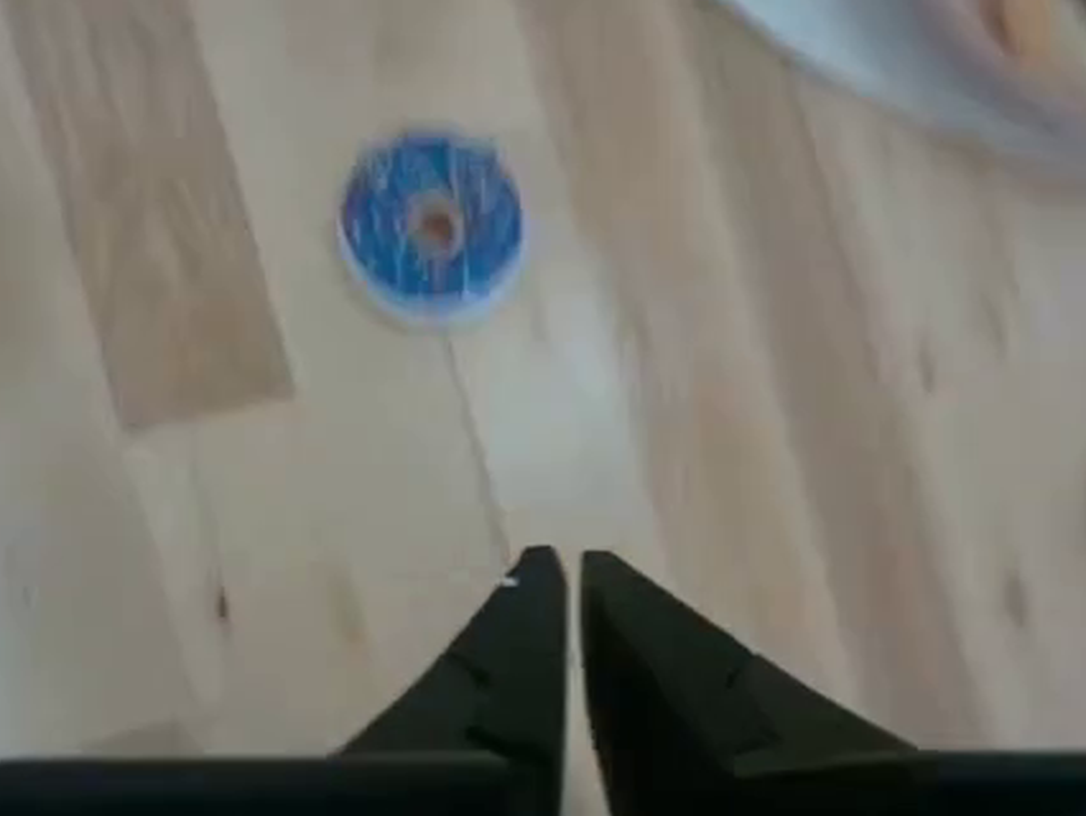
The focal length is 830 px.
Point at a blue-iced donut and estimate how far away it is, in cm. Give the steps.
Pixel: (429, 205)
Opposite edges: (432, 133), (432, 322)
Apparent span = 322 - 133 = 189 px
Physical span ≈ 4.9 cm
Depth = focal length × physical span / apparent span = 830 × 4.9 / 189 = 21.5 cm
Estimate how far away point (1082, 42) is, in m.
0.22
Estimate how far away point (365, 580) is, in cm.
22.3
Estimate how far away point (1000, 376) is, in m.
0.25
